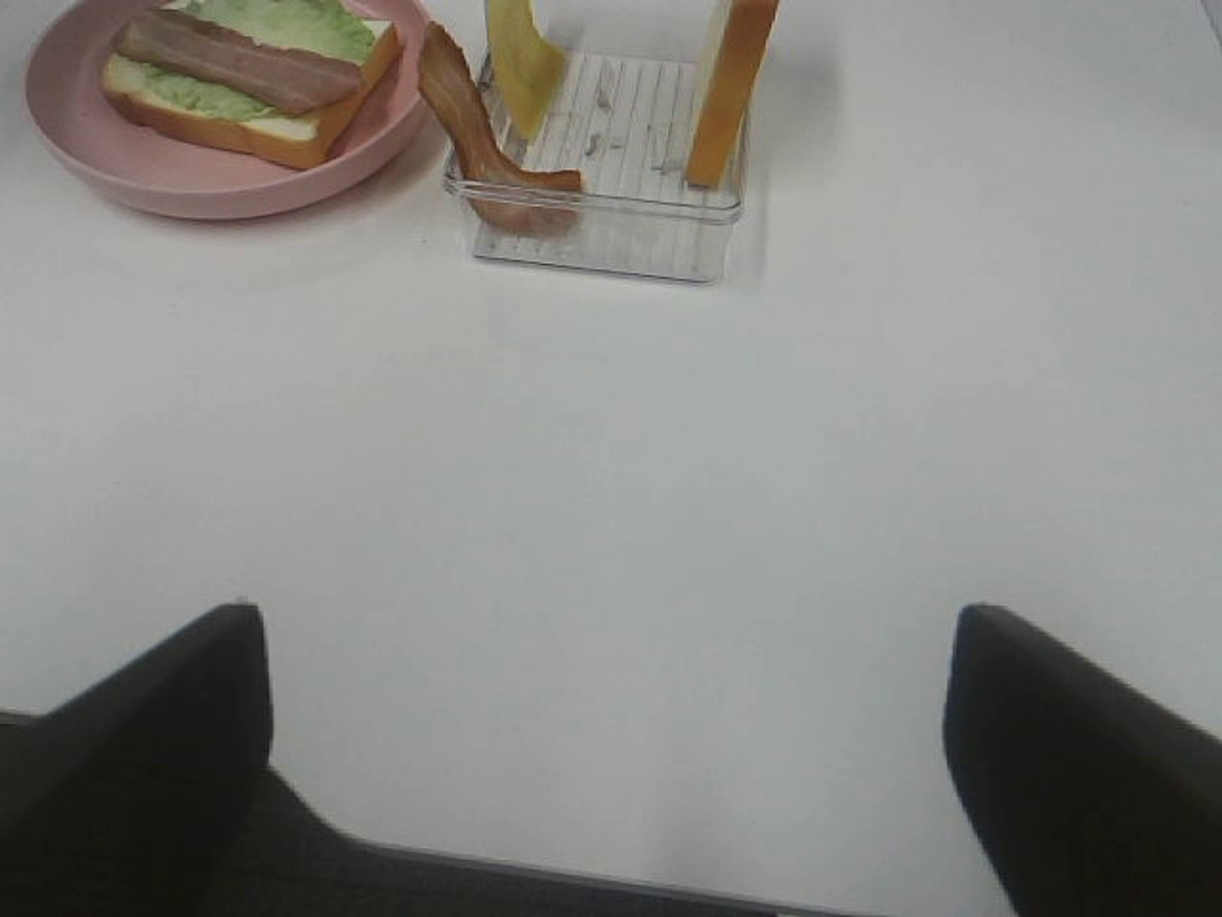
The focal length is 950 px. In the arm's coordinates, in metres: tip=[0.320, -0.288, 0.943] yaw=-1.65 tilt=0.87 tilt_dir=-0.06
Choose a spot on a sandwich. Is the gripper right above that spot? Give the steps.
Sandwich: at (260, 77)
Spot straight below the gripper: (610, 845)
Offset right in the picture ≈ -0.167 m
Offset up in the picture ≈ 0.345 m
Picture right, in the arm's axes = (cos(yaw), sin(yaw)) = (cos(-1.65), sin(-1.65)) = (-0.079, -0.997)
Picture up, in the arm's axes = (-sin(yaw), cos(yaw)) = (0.997, -0.079)
Move = offset right · picture right + offset up · picture up = -0.167 · (-0.079, -0.997) + 0.345 · (0.997, -0.079) = (0.357, 0.139) m
Target = tip + move = (0.320, -0.288) + (0.357, 0.139) = (0.677, -0.149) m
Distance to move = √(0.357² + 0.139²) = 0.383 m
Lined up (within 0.02 m)? 0.383 ≥ 0.02, so no
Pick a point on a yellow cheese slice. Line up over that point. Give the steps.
Yellow cheese slice: at (527, 65)
Spot straight below the gripper: (610, 845)
Offset right in the picture ≈ -0.039 m
Offset up in the picture ≈ 0.371 m
Picture right, in the arm's axes = (cos(yaw), sin(yaw)) = (cos(-1.65), sin(-1.65)) = (-0.079, -0.997)
Picture up, in the arm's axes = (-sin(yaw), cos(yaw)) = (0.997, -0.079)
Move = offset right · picture right + offset up · picture up = -0.039 · (-0.079, -0.997) + 0.371 · (0.997, -0.079) = (0.373, 0.010) m
Target = tip + move = (0.320, -0.288) + (0.373, 0.010) = (0.693, -0.278) m
Distance to move = √(0.373² + 0.010²) = 0.373 m
Already lined up (within 0.02 m)? 0.373 ≥ 0.02, so no
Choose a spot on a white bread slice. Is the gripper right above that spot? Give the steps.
White bread slice: at (298, 142)
Spot straight below the gripper: (610, 845)
Offset right in the picture ≈ -0.146 m
Offset up in the picture ≈ 0.309 m
Picture right, in the arm's axes = (cos(yaw), sin(yaw)) = (cos(-1.65), sin(-1.65)) = (-0.079, -0.997)
Picture up, in the arm's axes = (-sin(yaw), cos(yaw)) = (0.997, -0.079)
Move = offset right · picture right + offset up · picture up = -0.146 · (-0.079, -0.997) + 0.309 · (0.997, -0.079) = (0.320, 0.121) m
Target = tip + move = (0.320, -0.288) + (0.320, 0.121) = (0.640, -0.167) m
Distance to move = √(0.320² + 0.121²) = 0.342 m
Lined up (within 0.02 m)? 0.342 ≥ 0.02, so no
